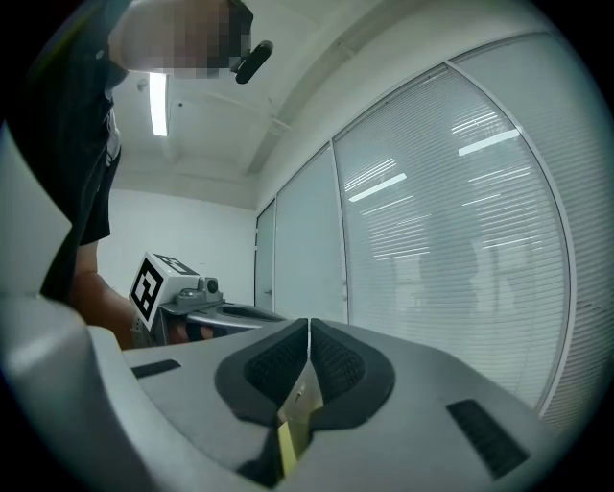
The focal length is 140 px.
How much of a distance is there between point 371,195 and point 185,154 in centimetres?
339.0

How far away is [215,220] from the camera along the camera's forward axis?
2.296m

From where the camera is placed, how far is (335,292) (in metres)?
0.914

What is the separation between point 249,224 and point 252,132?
1.592 metres

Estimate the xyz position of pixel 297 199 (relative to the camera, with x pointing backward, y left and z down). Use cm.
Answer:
(-144.4, 9.9, -46.4)

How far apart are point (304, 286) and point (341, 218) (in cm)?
63.4

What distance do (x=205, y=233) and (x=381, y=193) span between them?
2590 mm

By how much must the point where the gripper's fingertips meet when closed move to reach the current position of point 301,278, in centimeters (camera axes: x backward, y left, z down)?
(-113.2, 4.4, 23.9)

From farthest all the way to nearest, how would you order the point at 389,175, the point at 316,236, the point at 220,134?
the point at 220,134 > the point at 316,236 > the point at 389,175

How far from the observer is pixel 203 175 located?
228.5 cm

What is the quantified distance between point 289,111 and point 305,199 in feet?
5.309

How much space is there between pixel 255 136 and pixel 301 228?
1.865 meters

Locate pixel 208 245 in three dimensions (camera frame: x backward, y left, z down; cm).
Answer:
(-216.9, 166.8, 1.4)

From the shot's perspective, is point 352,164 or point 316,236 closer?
point 352,164

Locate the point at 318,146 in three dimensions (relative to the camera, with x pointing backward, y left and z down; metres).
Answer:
(-1.202, -0.107, -0.918)

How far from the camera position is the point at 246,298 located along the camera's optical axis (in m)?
2.313

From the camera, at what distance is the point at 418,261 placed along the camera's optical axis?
1.801ft

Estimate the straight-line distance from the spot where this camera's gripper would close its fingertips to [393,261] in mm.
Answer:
691

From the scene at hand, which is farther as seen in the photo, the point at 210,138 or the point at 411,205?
the point at 210,138

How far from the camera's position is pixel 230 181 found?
8.376ft

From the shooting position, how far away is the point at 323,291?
999 millimetres

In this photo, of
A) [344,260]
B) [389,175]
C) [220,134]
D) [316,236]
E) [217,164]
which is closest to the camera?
[389,175]

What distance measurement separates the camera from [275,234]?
1.794m

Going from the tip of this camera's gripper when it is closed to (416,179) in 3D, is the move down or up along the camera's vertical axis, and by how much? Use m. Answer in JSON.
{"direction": "up", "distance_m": 0.369}

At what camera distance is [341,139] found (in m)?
1.012

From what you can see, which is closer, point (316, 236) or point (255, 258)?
point (316, 236)

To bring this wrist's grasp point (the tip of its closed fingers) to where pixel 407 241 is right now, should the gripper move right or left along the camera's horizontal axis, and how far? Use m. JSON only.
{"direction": "right", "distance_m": 0.475}
